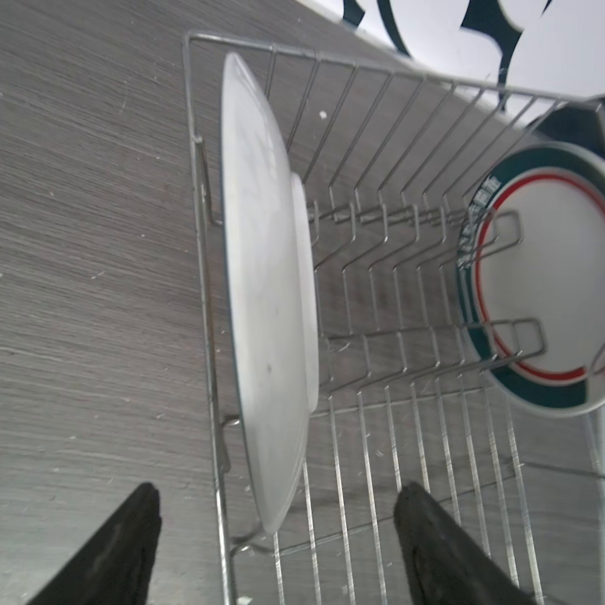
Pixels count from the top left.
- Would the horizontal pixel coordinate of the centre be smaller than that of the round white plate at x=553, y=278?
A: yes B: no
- A
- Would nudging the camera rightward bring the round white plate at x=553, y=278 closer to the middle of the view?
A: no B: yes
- B
